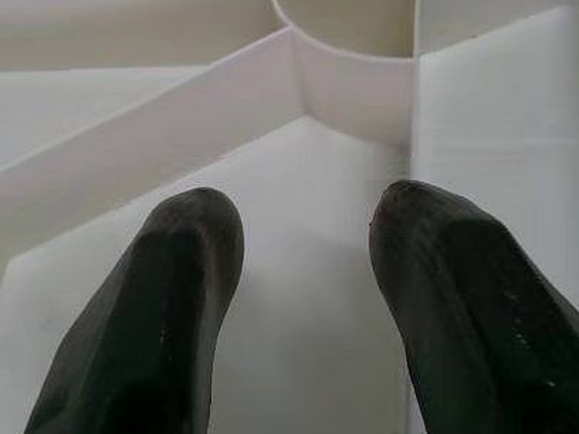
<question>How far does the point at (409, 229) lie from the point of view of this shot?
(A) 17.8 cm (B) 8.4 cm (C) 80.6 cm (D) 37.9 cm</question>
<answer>B</answer>
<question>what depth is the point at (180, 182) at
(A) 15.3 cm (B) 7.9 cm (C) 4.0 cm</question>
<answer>A</answer>
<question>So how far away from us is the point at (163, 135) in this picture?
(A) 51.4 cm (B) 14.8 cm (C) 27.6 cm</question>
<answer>B</answer>
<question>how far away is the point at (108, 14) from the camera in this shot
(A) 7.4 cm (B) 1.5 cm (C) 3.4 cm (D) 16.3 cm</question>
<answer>D</answer>
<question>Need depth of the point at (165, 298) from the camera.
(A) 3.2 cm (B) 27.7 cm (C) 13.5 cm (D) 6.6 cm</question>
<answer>D</answer>
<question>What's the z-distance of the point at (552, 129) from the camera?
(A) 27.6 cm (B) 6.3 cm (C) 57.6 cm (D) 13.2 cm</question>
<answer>D</answer>
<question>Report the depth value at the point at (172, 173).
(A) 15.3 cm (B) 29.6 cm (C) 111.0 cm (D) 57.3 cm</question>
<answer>A</answer>
